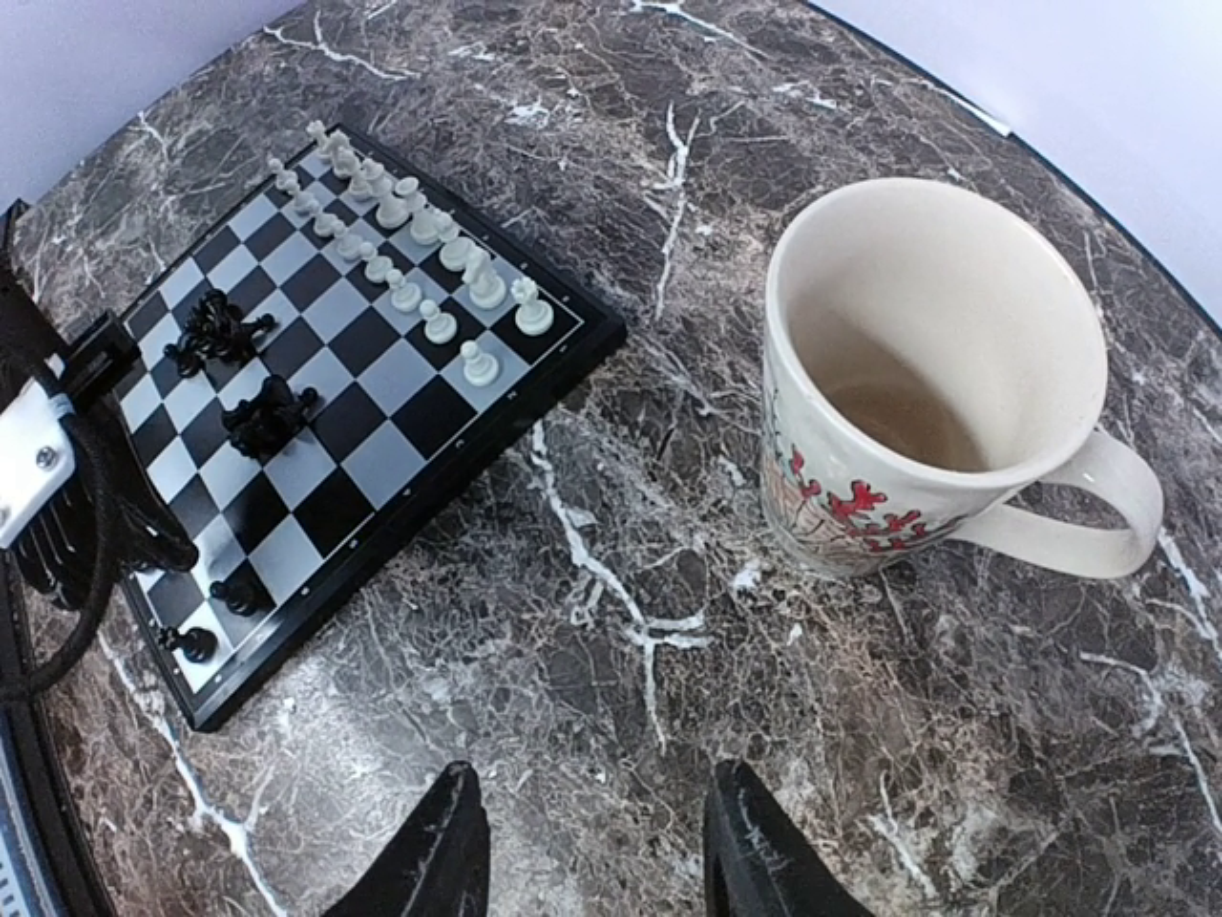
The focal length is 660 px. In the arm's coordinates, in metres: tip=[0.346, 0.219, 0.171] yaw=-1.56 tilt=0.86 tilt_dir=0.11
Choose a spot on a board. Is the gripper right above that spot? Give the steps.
Board: pixel (401, 434)
Going straight down, the gripper lands at: (645, 752)
Error right in the picture ≈ -0.106 m
Error up in the picture ≈ 0.136 m
Picture right, in the arm's axes = (cos(yaw), sin(yaw)) = (cos(-1.56), sin(-1.56)) = (0.011, -1.000)
Picture up, in the arm's axes = (-sin(yaw), cos(yaw)) = (1.000, 0.011)
Move = error right * picture right + error up * picture up = -0.106 * (0.011, -1.000) + 0.136 * (1.000, 0.011) = (0.135, 0.107) m
Target = tip + move = (0.346, 0.219) + (0.135, 0.107) = (0.481, 0.326) m
Length of the move = sqrt(0.135^2 + 0.107^2) = 0.172 m
Lined up (within 0.02 m)? 0.172 >= 0.02, so no
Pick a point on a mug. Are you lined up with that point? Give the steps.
Mug: pixel (936, 352)
Going straight down, the gripper lands at: (645, 752)
Error right in the picture ≈ 0.112 m
Error up in the picture ≈ 0.127 m
Picture right, in the arm's axes = (cos(yaw), sin(yaw)) = (cos(-1.56), sin(-1.56)) = (0.011, -1.000)
Picture up, in the arm's axes = (-sin(yaw), cos(yaw)) = (1.000, 0.011)
Move = error right * picture right + error up * picture up = 0.112 * (0.011, -1.000) + 0.127 * (1.000, 0.011) = (0.128, -0.111) m
Target = tip + move = (0.346, 0.219) + (0.128, -0.111) = (0.474, 0.108) m
Length of the move = sqrt(0.128^2 + (-0.111)^2) = 0.169 m
Lined up (within 0.02 m)? 0.169 >= 0.02, so no
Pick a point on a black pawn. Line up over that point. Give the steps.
Black pawn: pixel (197, 644)
Going straight down, the gripper lands at: (645, 752)
Error right in the picture ≈ -0.202 m
Error up in the picture ≈ 0.035 m
Picture right, in the arm's axes = (cos(yaw), sin(yaw)) = (cos(-1.56), sin(-1.56)) = (0.011, -1.000)
Picture up, in the arm's axes = (-sin(yaw), cos(yaw)) = (1.000, 0.011)
Move = error right * picture right + error up * picture up = -0.202 * (0.011, -1.000) + 0.035 * (1.000, 0.011) = (0.033, 0.202) m
Target = tip + move = (0.346, 0.219) + (0.033, 0.202) = (0.379, 0.421) m
Length of the move = sqrt(0.033^2 + 0.202^2) = 0.205 m
Lined up before moving (within 0.02 m)? 0.205 >= 0.02, so no
